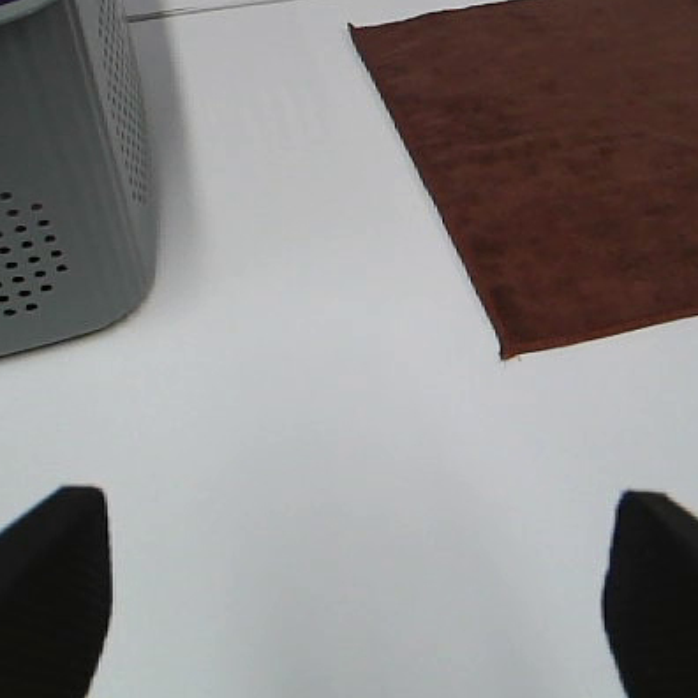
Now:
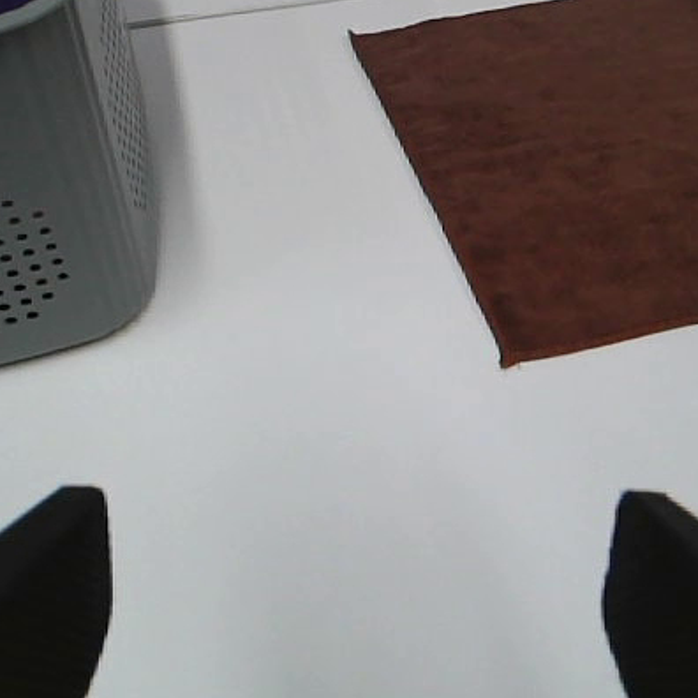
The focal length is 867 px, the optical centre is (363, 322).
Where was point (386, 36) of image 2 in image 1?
[386, 29]
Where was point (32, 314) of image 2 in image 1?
[31, 306]
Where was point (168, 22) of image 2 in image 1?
[167, 15]
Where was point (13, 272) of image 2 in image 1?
[11, 264]
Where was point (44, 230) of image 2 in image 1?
[43, 222]
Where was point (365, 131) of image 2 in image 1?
[365, 124]
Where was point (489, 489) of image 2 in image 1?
[488, 481]
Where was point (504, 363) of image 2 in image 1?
[504, 355]
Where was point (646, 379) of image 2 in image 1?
[646, 372]
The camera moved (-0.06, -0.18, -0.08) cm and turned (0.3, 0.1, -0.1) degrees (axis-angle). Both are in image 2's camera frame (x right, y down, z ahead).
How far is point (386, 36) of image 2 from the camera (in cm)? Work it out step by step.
Match in image 1: (386, 29)
Lens distortion: small
Without the rotation = (386, 29) rotated by (-0.3, -0.1, 0.1) degrees = (385, 34)
Parallax in y = 34 - 36 = -2 px, too small to triangulate
Estimated depth ~ 67.6 cm
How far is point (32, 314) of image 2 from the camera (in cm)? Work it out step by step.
Match in image 1: (31, 306)
Lens distortion: small
Without the rotation = (31, 306) rotated by (-0.3, -0.1, 0.1) degrees = (29, 310)
Parallax in y = 310 - 314 = -4 px, too small to triangulate
Estimated depth ~ 44.0 cm
